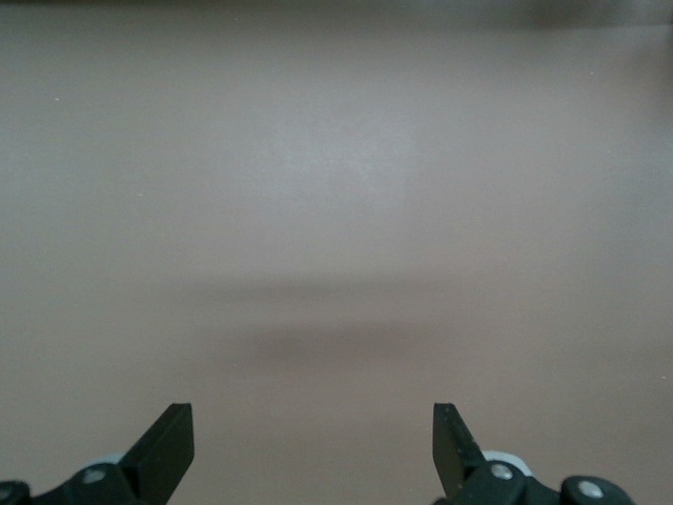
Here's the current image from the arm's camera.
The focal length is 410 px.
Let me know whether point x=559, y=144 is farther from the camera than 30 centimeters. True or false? true
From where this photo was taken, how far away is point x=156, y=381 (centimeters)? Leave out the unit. 61.5
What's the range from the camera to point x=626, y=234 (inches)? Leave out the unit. 24.0
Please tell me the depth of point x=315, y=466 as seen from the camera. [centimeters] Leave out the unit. 63.6
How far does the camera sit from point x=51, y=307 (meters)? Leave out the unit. 0.598
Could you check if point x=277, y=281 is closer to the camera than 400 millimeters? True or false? false
